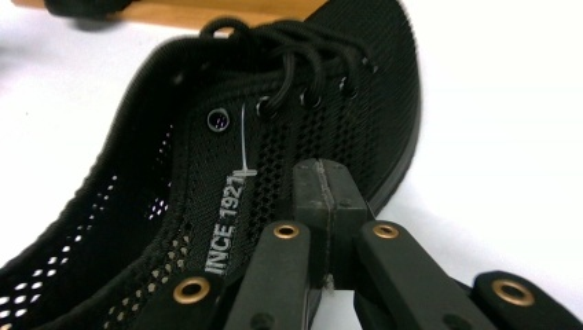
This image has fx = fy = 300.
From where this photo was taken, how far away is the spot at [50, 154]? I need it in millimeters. 235 mm
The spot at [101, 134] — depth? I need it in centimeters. 23.8 cm
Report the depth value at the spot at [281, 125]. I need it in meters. 0.150 m
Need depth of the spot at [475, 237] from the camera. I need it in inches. 6.1 in
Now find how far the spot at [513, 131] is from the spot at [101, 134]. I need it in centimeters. 29.4 cm
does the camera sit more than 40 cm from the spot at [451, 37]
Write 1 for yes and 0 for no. 0
